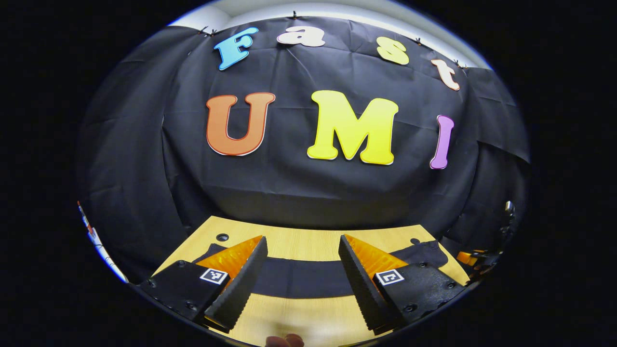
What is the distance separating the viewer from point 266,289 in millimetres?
290

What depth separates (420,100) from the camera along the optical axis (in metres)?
0.500

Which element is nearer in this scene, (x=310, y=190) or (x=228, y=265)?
(x=228, y=265)

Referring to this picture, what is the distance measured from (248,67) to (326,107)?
0.425 metres

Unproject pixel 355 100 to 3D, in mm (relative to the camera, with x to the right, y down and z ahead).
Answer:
(184, -340, 516)

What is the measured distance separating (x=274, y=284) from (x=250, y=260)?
0.343 metres

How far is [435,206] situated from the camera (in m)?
0.656

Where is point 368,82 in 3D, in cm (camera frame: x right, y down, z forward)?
(24.8, -44.6, 49.0)

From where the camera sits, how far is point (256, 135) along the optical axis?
1.821 feet

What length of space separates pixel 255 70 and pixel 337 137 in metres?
0.497

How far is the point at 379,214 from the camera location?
0.644 m

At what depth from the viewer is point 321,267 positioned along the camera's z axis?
406mm

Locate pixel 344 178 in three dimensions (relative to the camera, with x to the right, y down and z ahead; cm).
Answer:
(14.4, 0.7, 59.1)

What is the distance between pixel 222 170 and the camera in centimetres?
58.2

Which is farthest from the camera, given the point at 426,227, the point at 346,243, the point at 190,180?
the point at 426,227

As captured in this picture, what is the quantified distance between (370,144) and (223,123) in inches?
23.96

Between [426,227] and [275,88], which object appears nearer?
[275,88]

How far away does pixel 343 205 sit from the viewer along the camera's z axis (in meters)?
0.624

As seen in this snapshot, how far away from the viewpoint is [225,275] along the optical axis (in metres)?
0.063

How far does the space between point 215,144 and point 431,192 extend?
42.75 inches

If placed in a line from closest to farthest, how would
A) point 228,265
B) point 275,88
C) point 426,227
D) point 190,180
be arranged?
point 228,265
point 275,88
point 190,180
point 426,227

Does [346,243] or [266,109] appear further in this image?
[266,109]

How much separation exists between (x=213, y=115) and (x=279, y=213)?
570 millimetres
